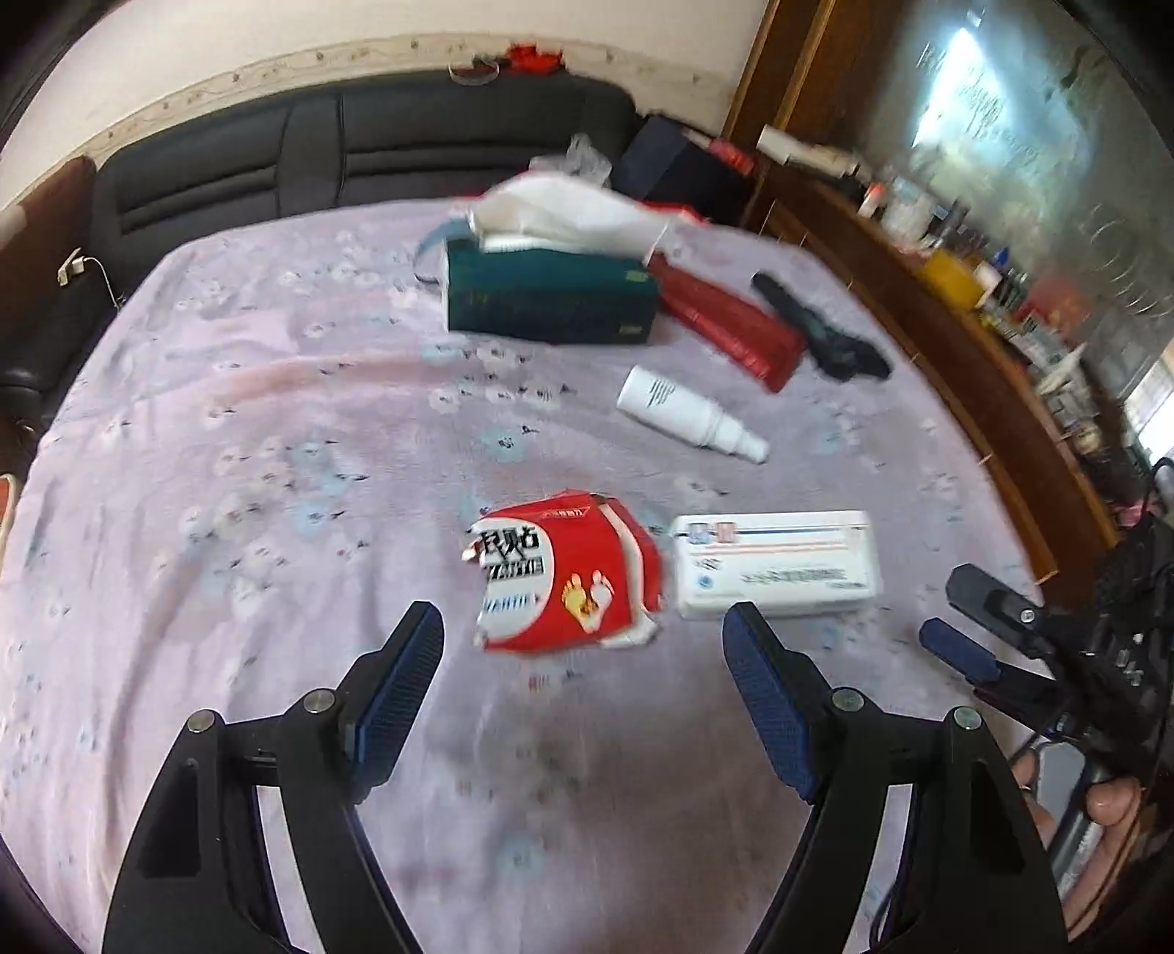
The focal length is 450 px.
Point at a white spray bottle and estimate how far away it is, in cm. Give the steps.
Position in the image: (690, 415)
Endpoints: (685, 442), (707, 398)
Apparent size = sqrt((707 - 685)^2 + (442 - 398)^2) = 49 px
True size: about 3.1 cm
Distance = focal length * true size / apparent size = 450 * 3.1 / 49 = 28.5 cm
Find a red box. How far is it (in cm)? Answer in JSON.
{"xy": [727, 323], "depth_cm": 34.9}
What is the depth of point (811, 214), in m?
0.753
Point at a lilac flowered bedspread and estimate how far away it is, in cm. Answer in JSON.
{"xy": [257, 441], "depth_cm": 21.6}
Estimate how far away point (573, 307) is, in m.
0.283
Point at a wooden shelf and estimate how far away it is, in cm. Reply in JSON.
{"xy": [920, 321], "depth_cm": 54.1}
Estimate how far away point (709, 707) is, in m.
0.189
